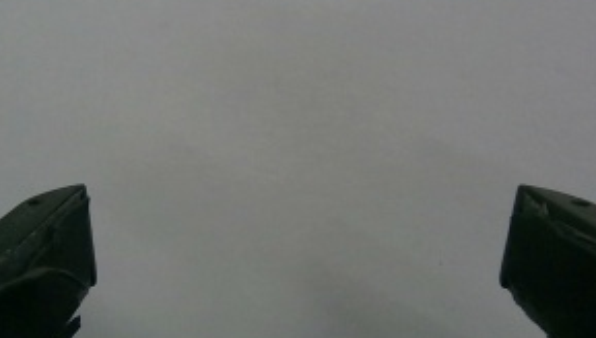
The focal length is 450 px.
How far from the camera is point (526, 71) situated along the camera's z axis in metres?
0.186

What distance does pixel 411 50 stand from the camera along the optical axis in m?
0.191

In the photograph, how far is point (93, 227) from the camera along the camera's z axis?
0.533ft

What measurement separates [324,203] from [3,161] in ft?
0.431

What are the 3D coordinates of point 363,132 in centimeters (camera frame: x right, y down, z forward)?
(2.5, -1.4, 17.7)

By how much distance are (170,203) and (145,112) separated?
4.2cm

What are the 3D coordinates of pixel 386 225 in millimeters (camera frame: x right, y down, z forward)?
(31, 20, 163)

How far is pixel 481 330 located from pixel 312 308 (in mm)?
55

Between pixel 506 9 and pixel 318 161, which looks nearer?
pixel 318 161

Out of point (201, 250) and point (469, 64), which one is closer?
point (201, 250)

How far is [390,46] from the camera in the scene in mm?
192

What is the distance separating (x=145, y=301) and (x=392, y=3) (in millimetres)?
159

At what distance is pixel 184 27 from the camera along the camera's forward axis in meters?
0.198

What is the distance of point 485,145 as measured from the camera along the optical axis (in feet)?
0.572

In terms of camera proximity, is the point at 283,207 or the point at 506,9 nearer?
the point at 283,207

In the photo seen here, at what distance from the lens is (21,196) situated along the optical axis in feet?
0.547

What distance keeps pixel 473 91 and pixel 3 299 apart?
17.3cm

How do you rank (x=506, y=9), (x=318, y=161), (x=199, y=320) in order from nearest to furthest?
(x=199, y=320), (x=318, y=161), (x=506, y=9)

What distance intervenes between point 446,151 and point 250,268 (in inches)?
3.34

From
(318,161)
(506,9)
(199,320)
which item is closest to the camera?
(199,320)

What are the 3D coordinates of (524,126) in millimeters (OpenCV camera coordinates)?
(85, -16, 177)

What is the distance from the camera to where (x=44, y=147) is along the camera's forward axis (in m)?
0.175

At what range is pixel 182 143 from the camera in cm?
17.6
